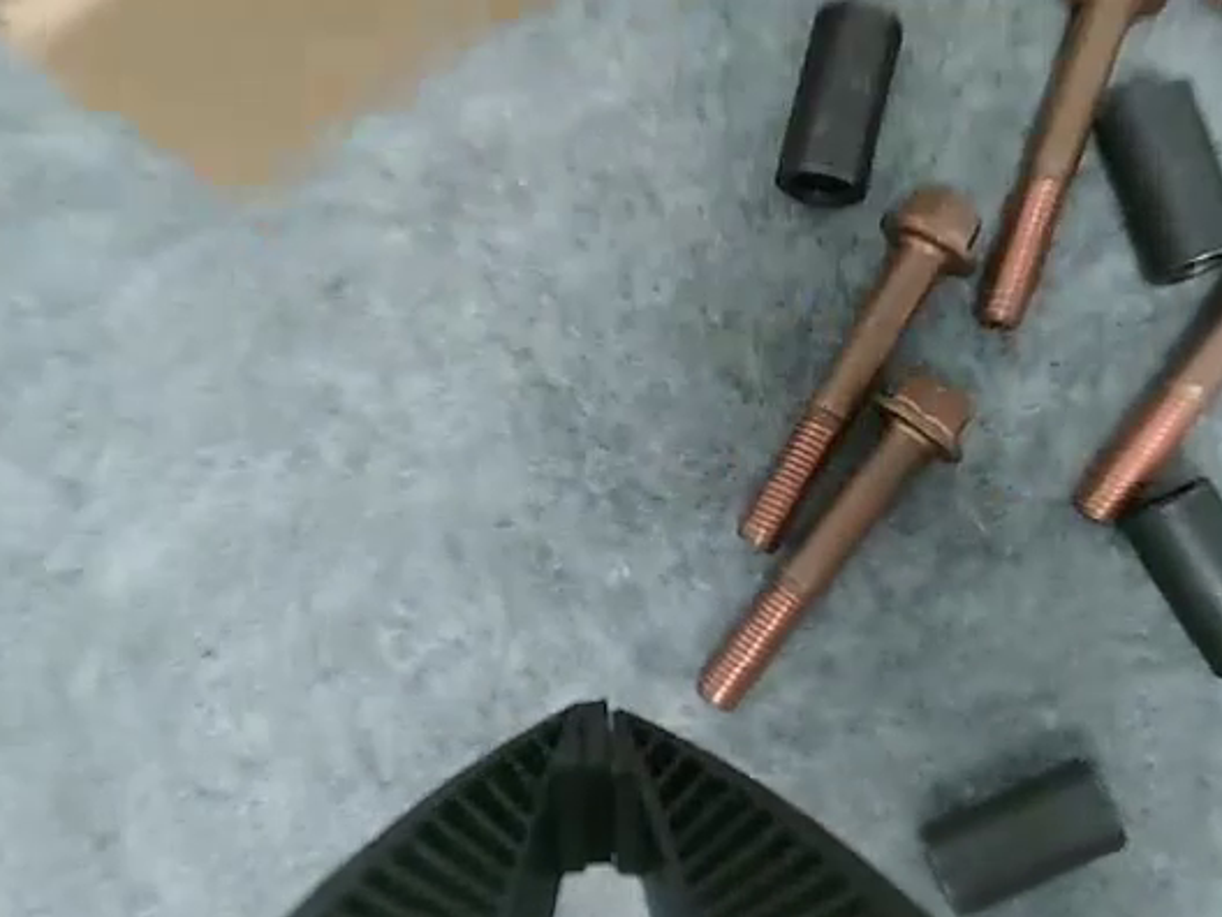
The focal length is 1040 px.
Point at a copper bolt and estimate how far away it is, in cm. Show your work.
Pixel: (931, 415)
Opposite edges: (702, 674), (957, 390)
Size in pixels = √((957 − 702)² + (674 − 390)²) = 382 px
Physical size ≈ 7.3 cm
Depth = focal length × physical size / size in pixels = 1040 × 7.3 / 382 = 19.9 cm
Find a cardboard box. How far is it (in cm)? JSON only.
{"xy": [237, 86], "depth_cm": 18.8}
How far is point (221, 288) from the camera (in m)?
0.23
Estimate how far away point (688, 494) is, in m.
0.21
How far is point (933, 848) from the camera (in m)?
0.19
